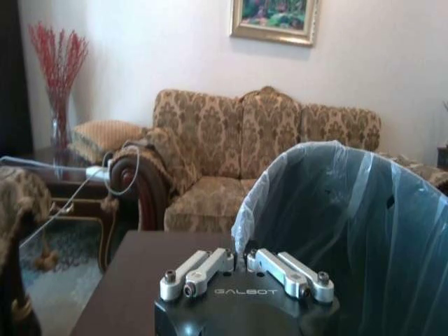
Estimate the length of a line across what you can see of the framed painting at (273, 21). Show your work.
Physical size ≈ 80.1 cm
Endpoints: (231, 19), (315, 23)
Size in the image = √((315 - 231)² + (23 - 19)²) = 84 px
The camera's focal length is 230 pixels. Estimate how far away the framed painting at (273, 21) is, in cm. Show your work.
Depth = focal length · physical size / size in the image = 230 · 80.1 / 84 = 219.3 cm
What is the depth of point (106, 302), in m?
0.623
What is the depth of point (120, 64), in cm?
207.9
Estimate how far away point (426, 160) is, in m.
2.470
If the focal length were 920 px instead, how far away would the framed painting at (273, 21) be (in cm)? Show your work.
Depth = focal length · physical size / size in the image = 920 · 80.1 / 84 = 877.3 cm
